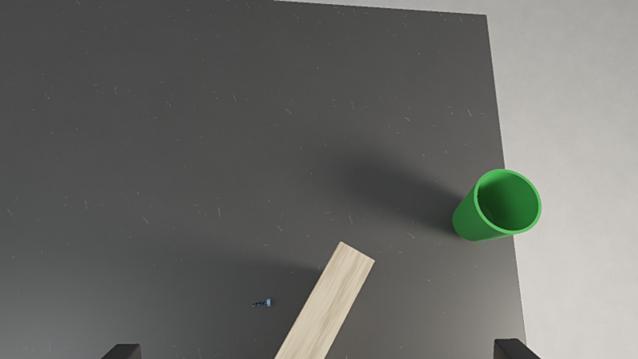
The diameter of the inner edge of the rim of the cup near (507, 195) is 2.4 inches.
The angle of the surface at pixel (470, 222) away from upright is 7 degrees.
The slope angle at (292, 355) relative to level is 0 degrees.
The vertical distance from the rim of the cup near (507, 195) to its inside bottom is 2.9 inches.
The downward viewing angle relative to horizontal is 69 degrees.
